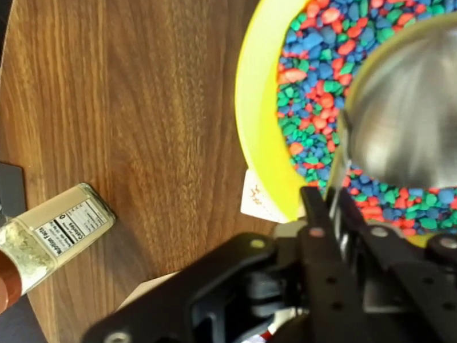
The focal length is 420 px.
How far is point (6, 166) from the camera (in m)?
0.353
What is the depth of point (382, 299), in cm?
11.8
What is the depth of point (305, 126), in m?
0.230
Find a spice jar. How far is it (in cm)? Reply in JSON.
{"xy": [0, 266], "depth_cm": 24.4}
